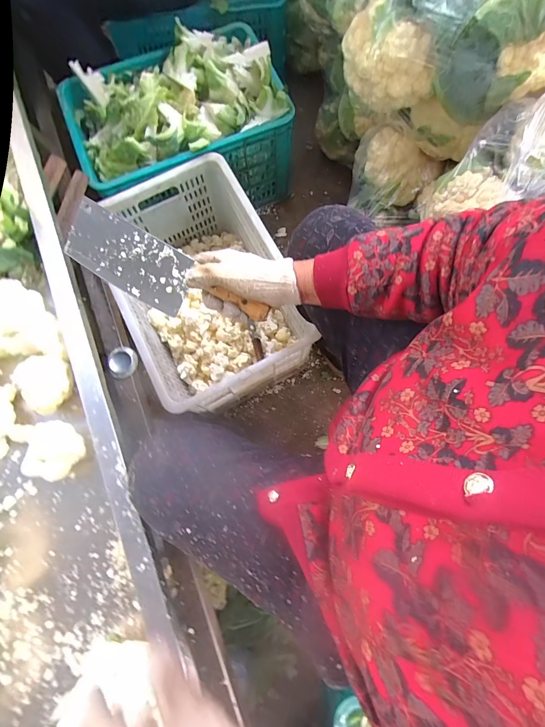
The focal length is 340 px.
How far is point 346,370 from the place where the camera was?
53.7 cm

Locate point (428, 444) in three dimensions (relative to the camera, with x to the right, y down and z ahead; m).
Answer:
(0.104, 0.054, 0.225)

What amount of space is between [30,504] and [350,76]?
87.6cm

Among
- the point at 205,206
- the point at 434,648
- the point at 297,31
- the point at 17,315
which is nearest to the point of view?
the point at 434,648

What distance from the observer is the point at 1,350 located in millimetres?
541

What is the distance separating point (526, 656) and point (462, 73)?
2.232ft

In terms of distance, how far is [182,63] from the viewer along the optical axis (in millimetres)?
797

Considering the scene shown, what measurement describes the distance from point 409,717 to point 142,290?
49.8 centimetres

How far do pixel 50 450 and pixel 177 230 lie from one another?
0.674m

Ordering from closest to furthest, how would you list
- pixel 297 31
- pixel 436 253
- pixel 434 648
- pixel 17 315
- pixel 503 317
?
pixel 434 648, pixel 503 317, pixel 436 253, pixel 17 315, pixel 297 31

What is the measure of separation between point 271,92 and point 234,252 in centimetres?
58.5

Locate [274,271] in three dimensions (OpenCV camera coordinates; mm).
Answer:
(2, -117, 431)

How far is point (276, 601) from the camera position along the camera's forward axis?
38.4cm

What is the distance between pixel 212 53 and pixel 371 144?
0.446 meters

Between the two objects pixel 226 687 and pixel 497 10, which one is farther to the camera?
pixel 226 687

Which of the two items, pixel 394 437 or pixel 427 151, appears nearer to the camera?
pixel 394 437

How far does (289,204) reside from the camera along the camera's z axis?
1057 mm

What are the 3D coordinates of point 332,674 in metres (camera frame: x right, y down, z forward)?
(0.065, 0.337, 0.364)

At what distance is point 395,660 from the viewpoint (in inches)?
7.91

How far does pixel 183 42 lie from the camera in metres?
0.788

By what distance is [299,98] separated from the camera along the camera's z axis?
1.157 meters

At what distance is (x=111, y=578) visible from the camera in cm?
47.8
